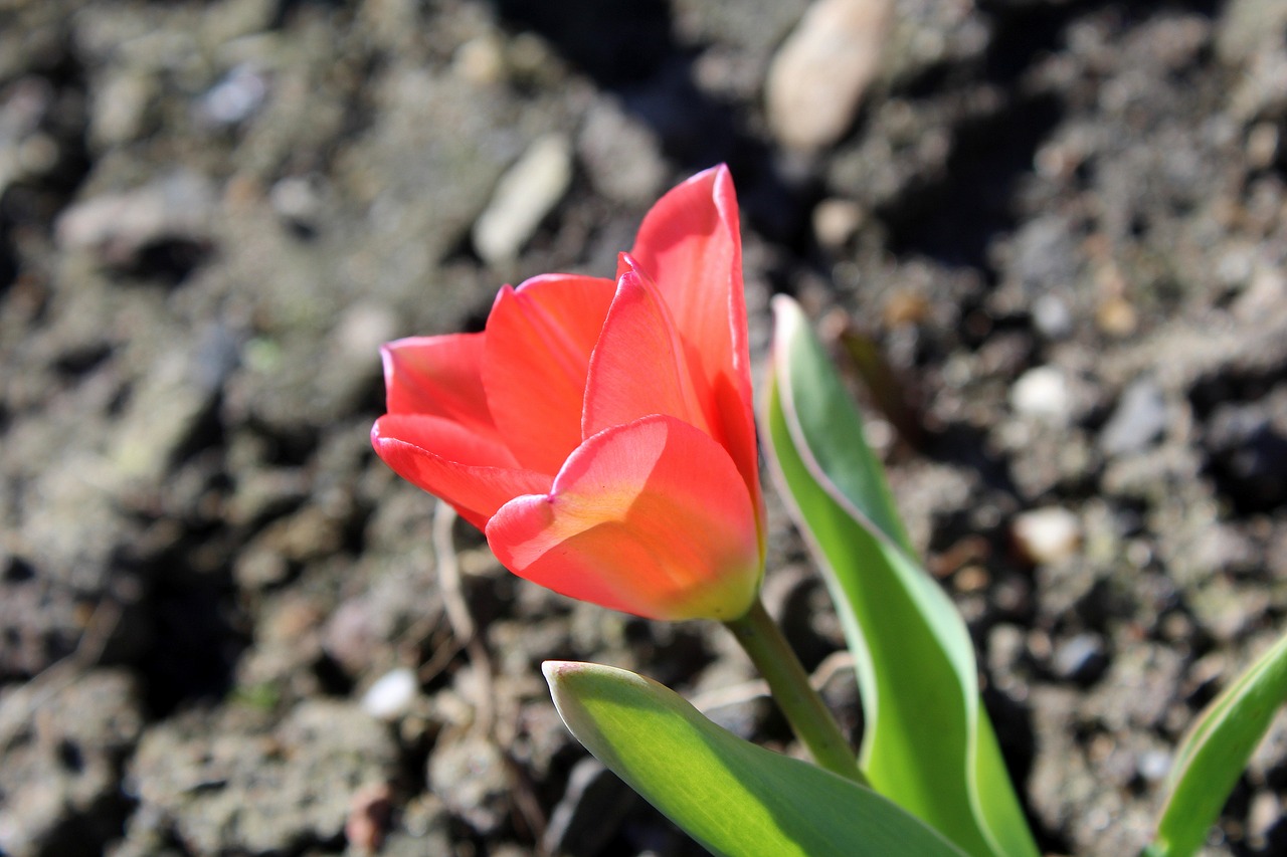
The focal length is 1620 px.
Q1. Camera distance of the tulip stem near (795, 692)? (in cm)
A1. about 22.7 centimeters

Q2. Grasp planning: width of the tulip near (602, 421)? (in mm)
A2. about 56 millimeters

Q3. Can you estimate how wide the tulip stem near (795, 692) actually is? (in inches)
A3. about 0.2 inches

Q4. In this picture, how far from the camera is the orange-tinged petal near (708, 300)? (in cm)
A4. about 21.7 centimeters

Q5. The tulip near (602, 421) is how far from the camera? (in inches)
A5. about 7.8 inches

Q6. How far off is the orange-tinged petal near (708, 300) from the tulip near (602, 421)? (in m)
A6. about 0.028 meters

